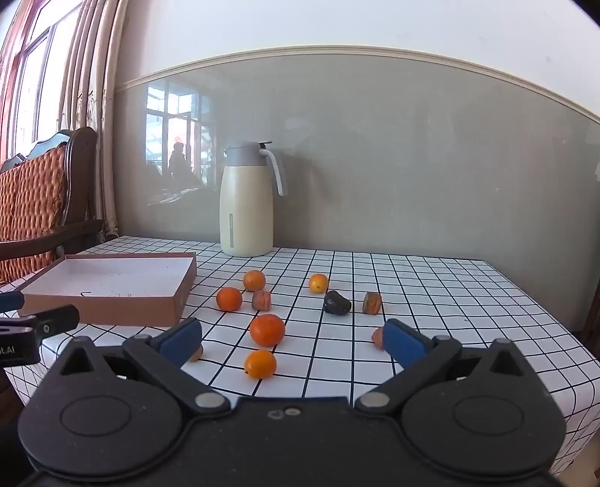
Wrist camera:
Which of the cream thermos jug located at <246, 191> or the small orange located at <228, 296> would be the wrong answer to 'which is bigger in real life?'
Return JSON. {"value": "the small orange"}
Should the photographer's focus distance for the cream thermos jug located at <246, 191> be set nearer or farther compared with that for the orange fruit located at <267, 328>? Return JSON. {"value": "farther"}
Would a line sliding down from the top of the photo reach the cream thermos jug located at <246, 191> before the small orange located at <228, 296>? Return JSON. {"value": "yes"}
